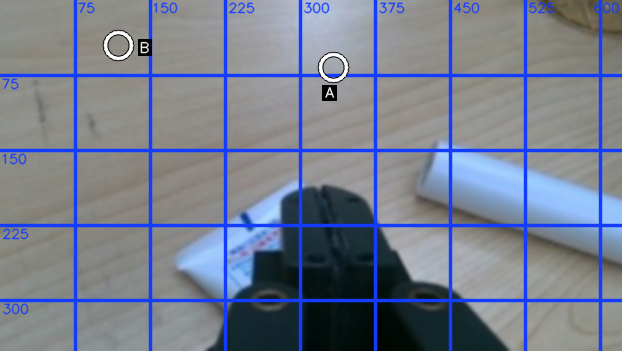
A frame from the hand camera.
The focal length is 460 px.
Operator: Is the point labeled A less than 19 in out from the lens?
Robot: Yes
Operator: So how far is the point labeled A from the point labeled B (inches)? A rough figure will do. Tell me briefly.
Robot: Best guess: 5 in.
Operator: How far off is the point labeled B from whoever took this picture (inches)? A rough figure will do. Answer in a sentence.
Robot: I'd say 10 in.
